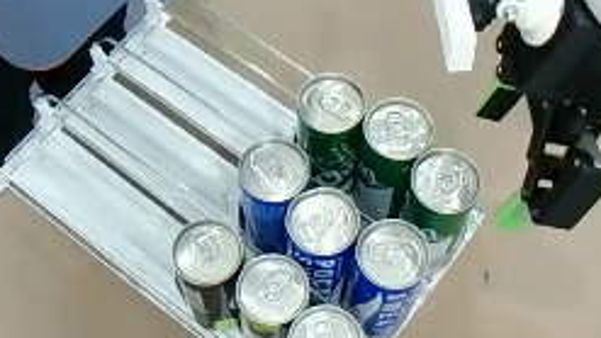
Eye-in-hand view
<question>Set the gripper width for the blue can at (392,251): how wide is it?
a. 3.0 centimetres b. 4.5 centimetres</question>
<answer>b</answer>
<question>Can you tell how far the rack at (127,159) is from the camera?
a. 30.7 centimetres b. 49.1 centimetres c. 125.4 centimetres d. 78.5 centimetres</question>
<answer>d</answer>
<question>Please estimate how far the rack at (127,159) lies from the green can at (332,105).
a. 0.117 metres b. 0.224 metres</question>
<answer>b</answer>
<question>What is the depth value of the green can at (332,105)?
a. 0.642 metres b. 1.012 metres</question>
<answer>a</answer>
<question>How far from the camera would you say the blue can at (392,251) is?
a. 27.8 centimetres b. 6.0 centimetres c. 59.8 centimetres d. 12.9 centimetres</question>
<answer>c</answer>
